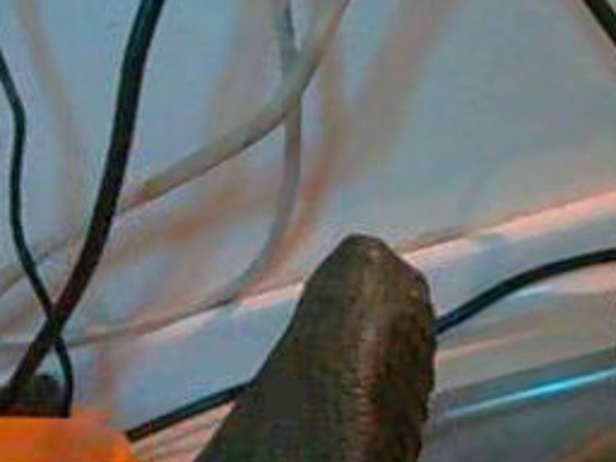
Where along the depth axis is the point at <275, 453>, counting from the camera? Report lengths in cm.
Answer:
7.0 cm
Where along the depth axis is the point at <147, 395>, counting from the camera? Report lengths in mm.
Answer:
439 mm
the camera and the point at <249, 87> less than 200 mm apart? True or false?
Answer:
false
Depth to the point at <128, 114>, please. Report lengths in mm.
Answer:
332 mm
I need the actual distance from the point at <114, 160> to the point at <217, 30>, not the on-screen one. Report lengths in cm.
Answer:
7.7 cm
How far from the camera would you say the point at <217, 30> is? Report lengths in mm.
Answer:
385 mm
